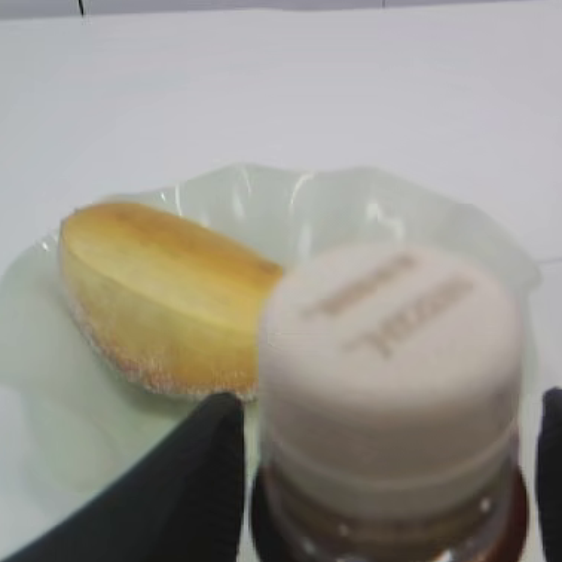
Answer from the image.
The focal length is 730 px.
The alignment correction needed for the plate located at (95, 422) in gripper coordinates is 11 centimetres to the left and 9 centimetres down.
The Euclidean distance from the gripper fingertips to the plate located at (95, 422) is 20 centimetres.
